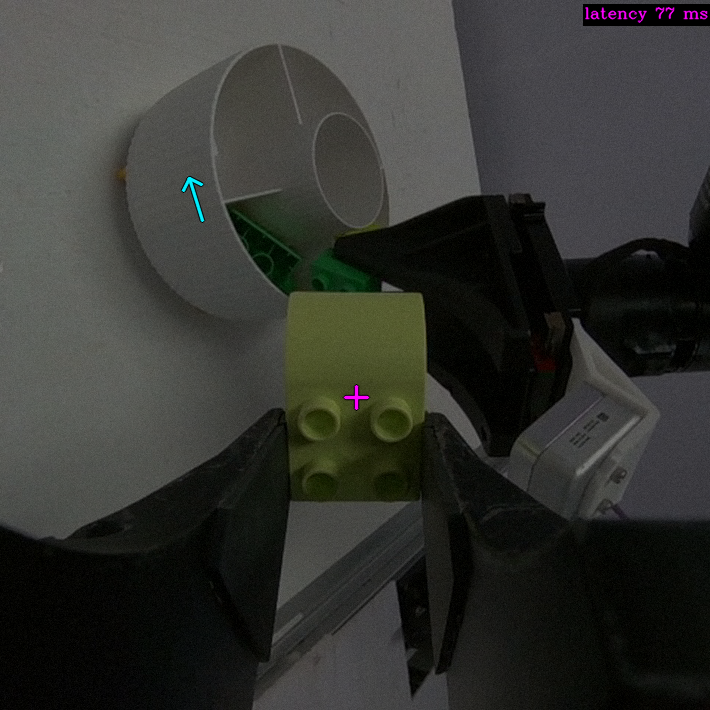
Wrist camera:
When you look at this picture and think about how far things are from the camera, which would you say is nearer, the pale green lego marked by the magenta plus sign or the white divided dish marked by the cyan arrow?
pale green lego

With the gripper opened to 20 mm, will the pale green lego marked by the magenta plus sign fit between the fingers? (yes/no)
No

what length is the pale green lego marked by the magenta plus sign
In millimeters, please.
49

